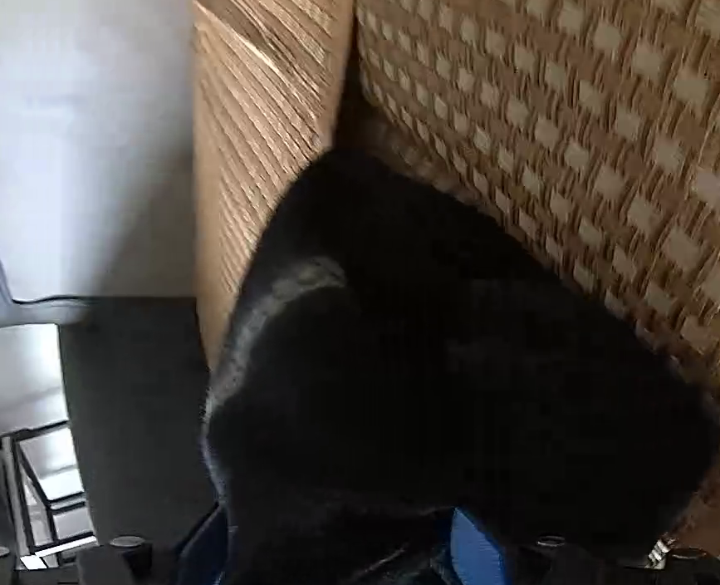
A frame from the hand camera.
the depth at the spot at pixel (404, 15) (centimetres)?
23.5 cm
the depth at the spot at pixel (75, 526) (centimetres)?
141.6 cm
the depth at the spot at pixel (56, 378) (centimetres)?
112.5 cm
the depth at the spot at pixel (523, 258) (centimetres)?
20.2 cm
